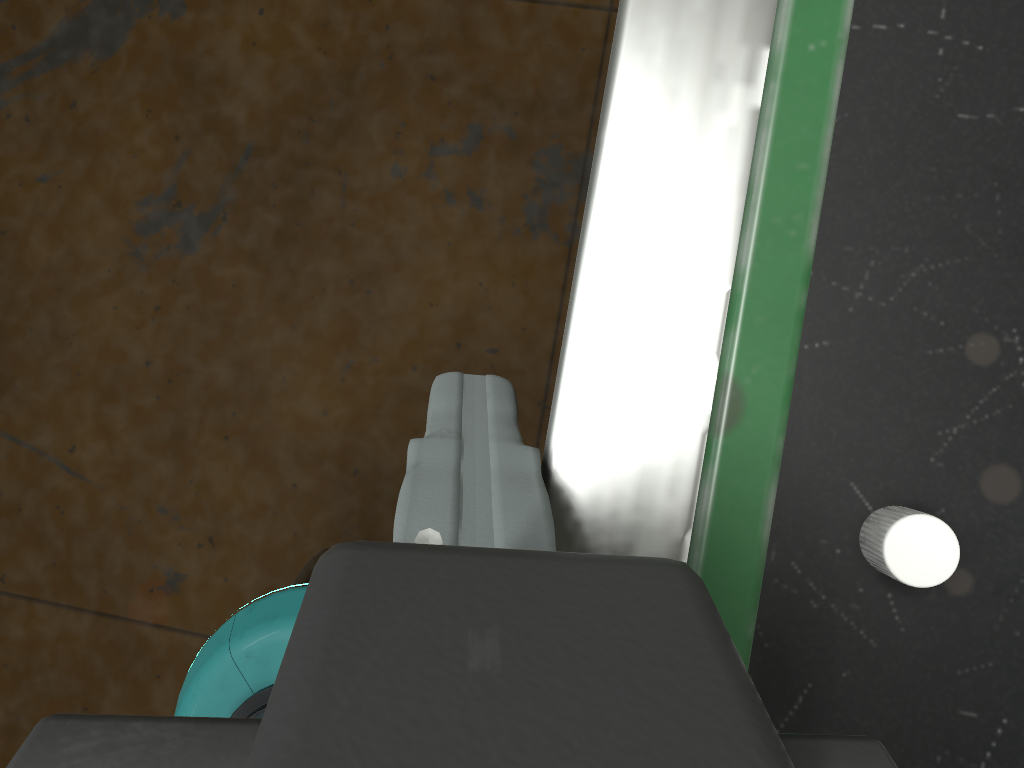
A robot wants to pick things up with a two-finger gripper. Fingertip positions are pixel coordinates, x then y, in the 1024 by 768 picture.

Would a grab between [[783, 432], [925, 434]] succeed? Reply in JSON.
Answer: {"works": false, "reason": "misses"}

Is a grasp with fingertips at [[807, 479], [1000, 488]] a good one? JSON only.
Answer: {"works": false, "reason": "slips"}

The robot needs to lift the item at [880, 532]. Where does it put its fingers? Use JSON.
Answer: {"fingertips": [[871, 606], [922, 475]]}

